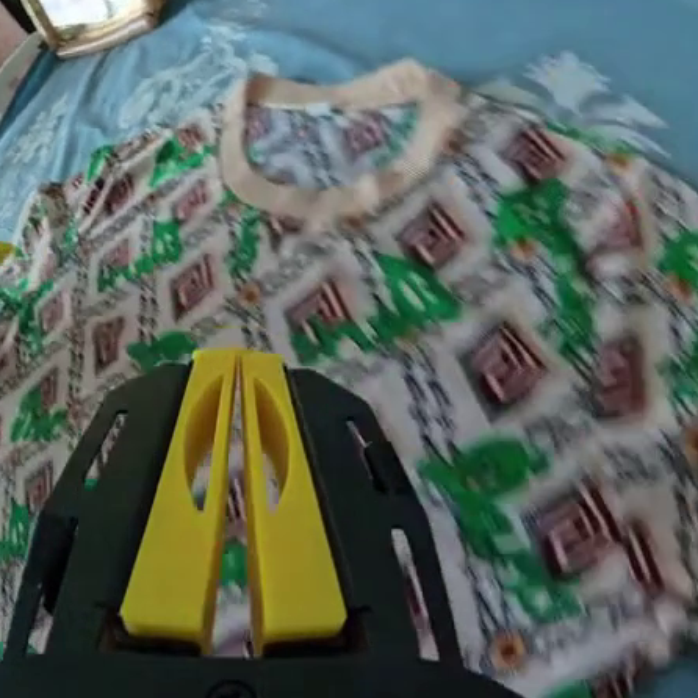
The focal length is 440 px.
Looking at the point at (482,517) and the point at (277,125), the camera sits closer to the point at (482,517).
The point at (33,453) lies at a distance from the point at (277,125) of about 375 mm.
Of the point at (543,438) and the point at (216,313), the one farther from the camera is the point at (216,313).
The point at (116,368) and the point at (273,152) are 229 mm apart.
